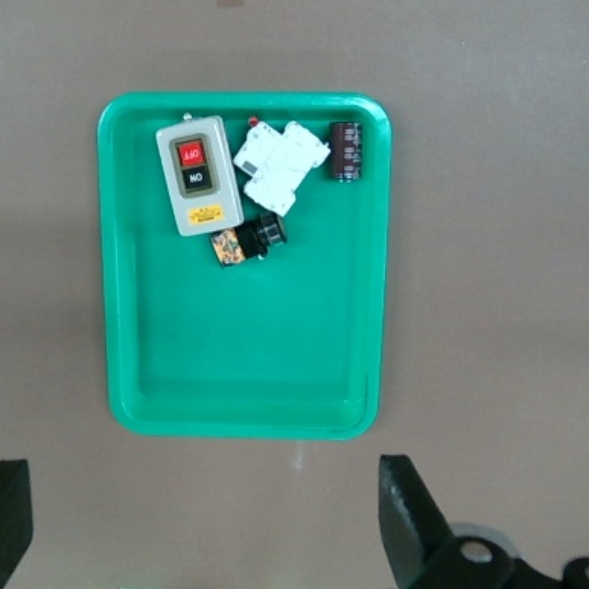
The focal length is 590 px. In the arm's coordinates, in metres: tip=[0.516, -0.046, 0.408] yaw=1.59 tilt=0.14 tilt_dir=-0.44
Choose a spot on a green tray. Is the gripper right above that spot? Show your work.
Green tray: at (251, 349)
Going straight down, the gripper lands at: (260, 223)
Error right in the picture: about -0.011 m
Error up in the picture: about -0.133 m
Picture right, in the arm's axes = (cos(yaw), sin(yaw)) = (cos(1.59), sin(1.59)) = (-0.019, 1.000)
Picture up, in the arm's axes = (-sin(yaw), cos(yaw)) = (-1.000, -0.019)
Move = error right * picture right + error up * picture up = -0.011 * (-0.019, 1.000) + (-0.133) * (-1.000, -0.019) = (0.133, -0.008) m
New position = tip + move = (0.516, -0.046) + (0.133, -0.008) = (0.649, -0.054) m
Length of the move = sqrt(0.133^2 + (-0.008)^2) = 0.133 m
Lined up (within 0.02 m)? 0.133 >= 0.02, so no
